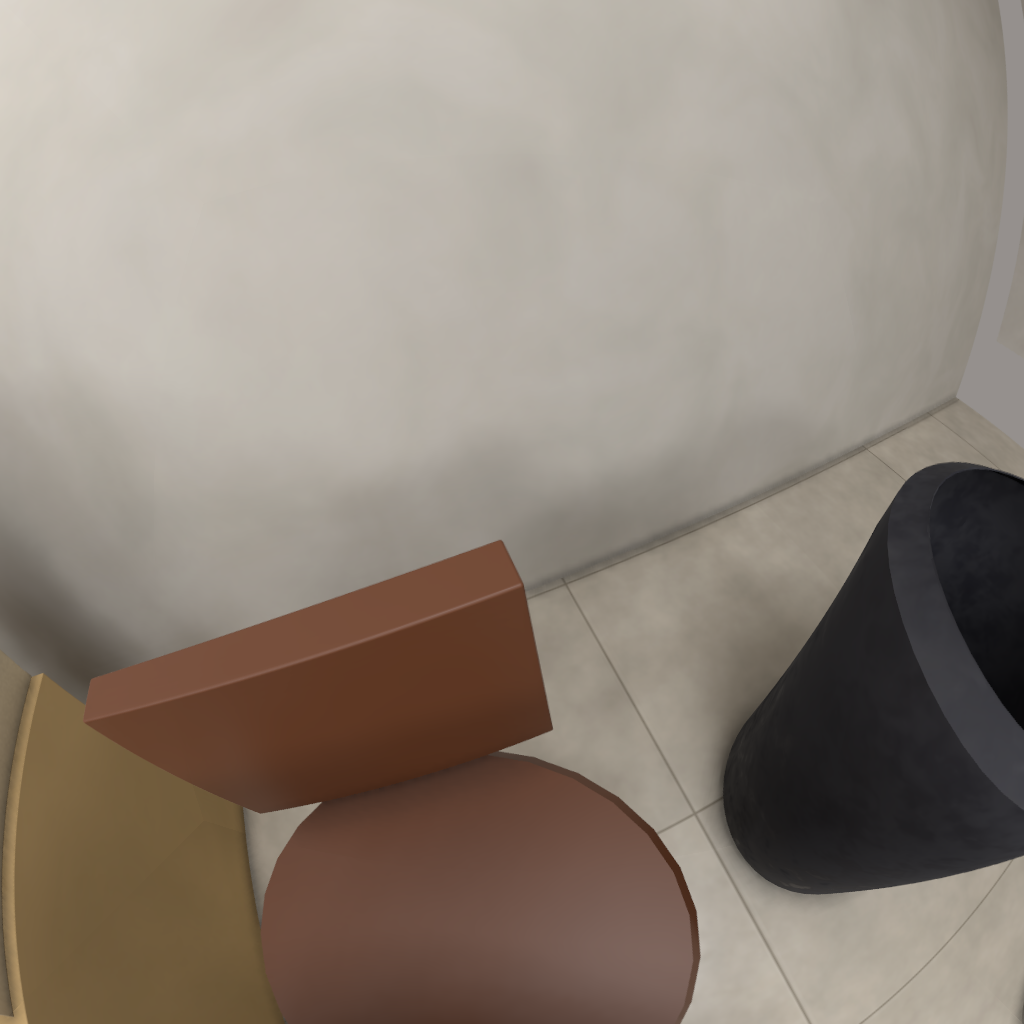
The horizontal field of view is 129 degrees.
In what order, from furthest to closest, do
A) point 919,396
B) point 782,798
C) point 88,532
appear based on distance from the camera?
point 919,396 > point 88,532 > point 782,798

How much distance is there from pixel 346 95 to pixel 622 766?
3.705ft

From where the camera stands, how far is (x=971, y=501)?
14.96 inches

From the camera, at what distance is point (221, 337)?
50.6 centimetres

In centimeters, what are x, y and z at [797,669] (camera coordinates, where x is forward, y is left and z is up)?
(47.9, -36.4, -20.1)

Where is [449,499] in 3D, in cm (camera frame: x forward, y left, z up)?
(82.5, 11.4, 2.3)

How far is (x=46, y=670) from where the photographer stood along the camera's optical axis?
0.687 metres

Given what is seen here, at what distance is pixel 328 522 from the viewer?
2.501 feet

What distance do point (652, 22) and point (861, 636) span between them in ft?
2.773

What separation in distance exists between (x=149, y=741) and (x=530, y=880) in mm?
306

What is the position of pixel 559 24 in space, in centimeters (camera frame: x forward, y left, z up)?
(36.0, -6.4, 66.0)

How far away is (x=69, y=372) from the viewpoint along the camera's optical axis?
16.53 inches

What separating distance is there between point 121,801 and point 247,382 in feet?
2.257

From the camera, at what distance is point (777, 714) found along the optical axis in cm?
49.5

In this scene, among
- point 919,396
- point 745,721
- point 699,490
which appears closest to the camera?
point 745,721

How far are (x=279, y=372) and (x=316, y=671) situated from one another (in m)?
0.512

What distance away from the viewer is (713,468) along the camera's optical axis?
1035mm

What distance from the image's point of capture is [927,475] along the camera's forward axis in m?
0.342

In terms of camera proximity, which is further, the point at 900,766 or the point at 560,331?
the point at 560,331

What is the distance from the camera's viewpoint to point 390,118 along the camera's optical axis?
40.5cm

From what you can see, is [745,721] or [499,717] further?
[745,721]

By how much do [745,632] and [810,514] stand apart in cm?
46.6
